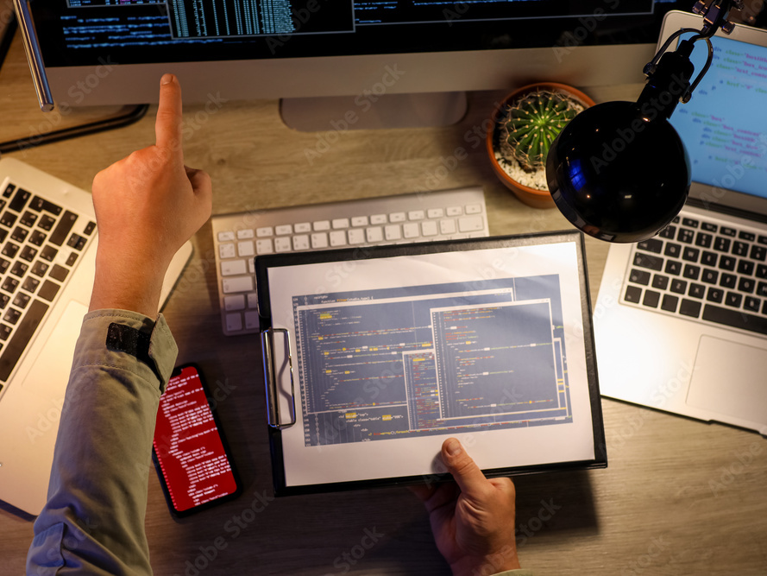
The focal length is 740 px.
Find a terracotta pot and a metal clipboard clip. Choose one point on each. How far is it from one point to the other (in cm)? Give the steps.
Terracotta pot: pixel (498, 169), depth ≈ 72.8 cm
Metal clipboard clip: pixel (273, 378), depth ≈ 67.7 cm
Difference in the image plane ≈ 29.0 cm
Depth difference = 72.8 - 67.7 = 5.1 cm
Straight-line distance = √(difference in the image plane² + depth difference²) = √(29.0² + 5.1²) = 29.4 cm
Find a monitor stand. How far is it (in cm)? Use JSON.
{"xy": [374, 110], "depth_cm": 79.4}
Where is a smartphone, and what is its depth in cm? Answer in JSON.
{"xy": [191, 446], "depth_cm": 72.7}
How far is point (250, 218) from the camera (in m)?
0.75
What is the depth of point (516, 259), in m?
0.68
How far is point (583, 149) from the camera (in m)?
0.51
